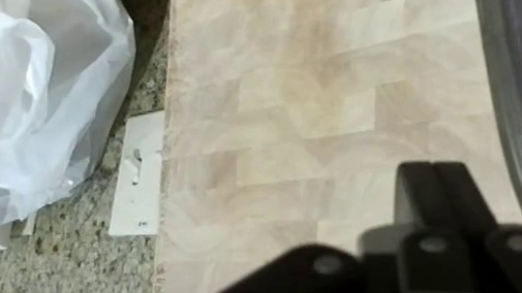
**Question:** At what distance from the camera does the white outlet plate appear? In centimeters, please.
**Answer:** 68 centimeters

